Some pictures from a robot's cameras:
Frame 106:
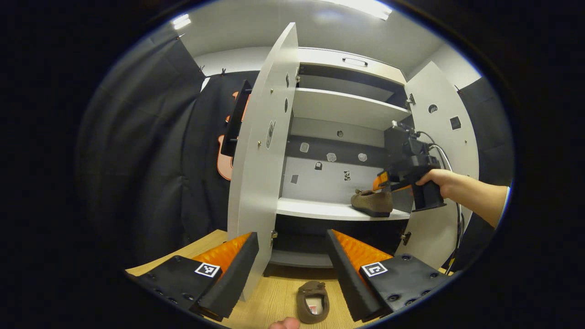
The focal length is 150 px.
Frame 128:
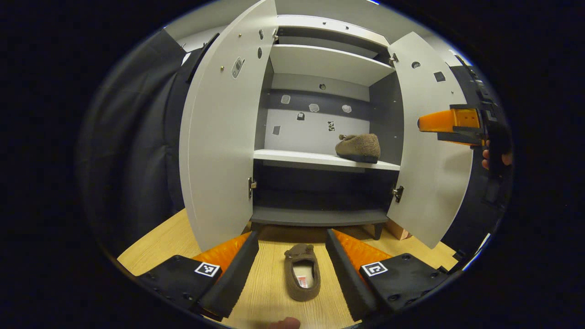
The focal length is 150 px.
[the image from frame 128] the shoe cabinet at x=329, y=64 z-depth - 45.5 cm
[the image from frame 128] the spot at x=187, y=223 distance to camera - 46.3 cm
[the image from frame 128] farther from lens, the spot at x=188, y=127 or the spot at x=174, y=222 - The spot at x=174, y=222
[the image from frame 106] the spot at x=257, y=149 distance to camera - 19.1 cm
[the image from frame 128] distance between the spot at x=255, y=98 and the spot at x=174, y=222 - 63.8 cm
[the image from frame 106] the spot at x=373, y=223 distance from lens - 61.7 cm
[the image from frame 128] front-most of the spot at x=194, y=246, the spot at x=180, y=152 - The spot at x=180, y=152
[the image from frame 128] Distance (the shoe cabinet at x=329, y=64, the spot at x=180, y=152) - 64.3 cm
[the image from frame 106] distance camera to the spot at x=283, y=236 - 60.4 cm
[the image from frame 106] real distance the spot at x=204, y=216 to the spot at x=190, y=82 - 110.1 cm
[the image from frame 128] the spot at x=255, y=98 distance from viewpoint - 32.7 cm
